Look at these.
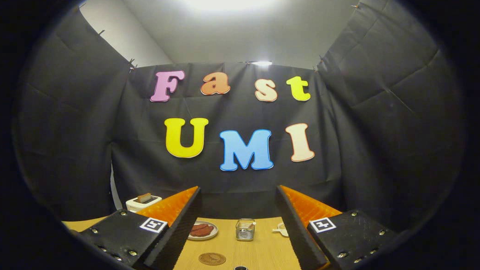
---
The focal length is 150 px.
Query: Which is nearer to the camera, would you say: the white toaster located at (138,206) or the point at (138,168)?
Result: white toaster located at (138,206)
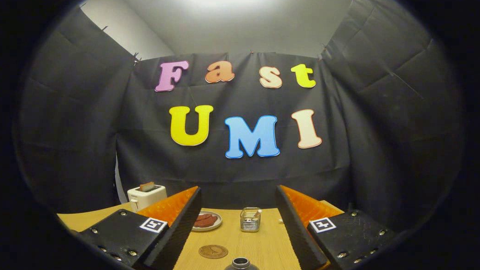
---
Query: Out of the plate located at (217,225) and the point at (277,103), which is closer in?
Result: plate located at (217,225)
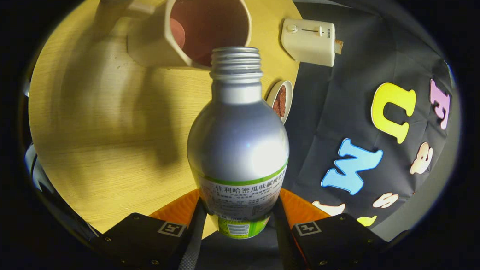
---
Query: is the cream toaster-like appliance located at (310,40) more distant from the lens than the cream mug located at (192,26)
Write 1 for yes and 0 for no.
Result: 1
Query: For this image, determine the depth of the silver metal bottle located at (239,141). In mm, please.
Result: 73
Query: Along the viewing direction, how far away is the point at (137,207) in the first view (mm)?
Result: 478
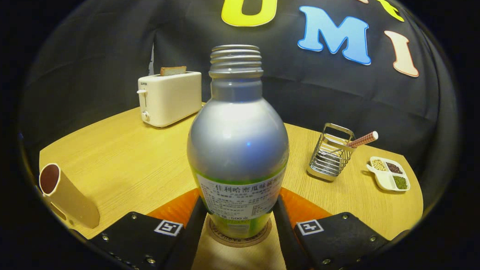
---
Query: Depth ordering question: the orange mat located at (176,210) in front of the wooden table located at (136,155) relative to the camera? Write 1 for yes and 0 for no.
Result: 1
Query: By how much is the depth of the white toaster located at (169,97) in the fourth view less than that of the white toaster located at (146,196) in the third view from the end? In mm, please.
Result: 119
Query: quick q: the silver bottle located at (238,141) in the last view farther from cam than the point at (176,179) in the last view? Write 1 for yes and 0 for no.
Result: 0
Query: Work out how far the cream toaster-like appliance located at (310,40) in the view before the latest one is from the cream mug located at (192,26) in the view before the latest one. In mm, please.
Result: 325
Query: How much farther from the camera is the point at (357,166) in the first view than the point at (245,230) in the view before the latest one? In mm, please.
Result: 516
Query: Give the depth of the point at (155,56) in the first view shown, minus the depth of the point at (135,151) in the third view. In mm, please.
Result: 1921
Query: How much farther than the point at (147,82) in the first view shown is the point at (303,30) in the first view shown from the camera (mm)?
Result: 537
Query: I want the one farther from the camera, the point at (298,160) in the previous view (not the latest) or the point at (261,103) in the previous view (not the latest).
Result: point at (298,160) in the previous view (not the latest)
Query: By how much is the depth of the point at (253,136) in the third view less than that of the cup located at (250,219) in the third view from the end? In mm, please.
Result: 424
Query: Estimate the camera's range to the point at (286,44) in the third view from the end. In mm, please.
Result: 2135
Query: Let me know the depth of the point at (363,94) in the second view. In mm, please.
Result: 612
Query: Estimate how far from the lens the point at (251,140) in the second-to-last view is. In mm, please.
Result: 74
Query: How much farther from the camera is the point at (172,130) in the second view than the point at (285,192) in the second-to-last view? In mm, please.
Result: 823
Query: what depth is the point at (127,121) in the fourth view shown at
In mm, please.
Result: 455
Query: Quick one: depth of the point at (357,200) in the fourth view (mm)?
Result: 200
